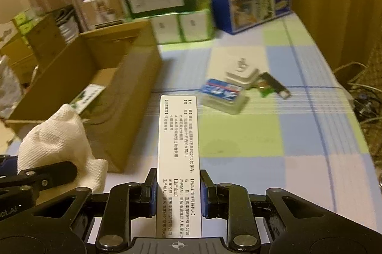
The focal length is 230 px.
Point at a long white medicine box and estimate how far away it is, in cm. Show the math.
Pixel: (180, 153)
Opposite edges: (157, 166), (200, 166)
Size in the image = 200 - 157 = 43 px
Actual size ≈ 2.4 cm
Depth = focal length * actual size / size in the image = 230 * 2.4 / 43 = 12.8 cm
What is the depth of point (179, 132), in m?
0.137
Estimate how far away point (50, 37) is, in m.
1.287
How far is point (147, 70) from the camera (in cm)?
49.5
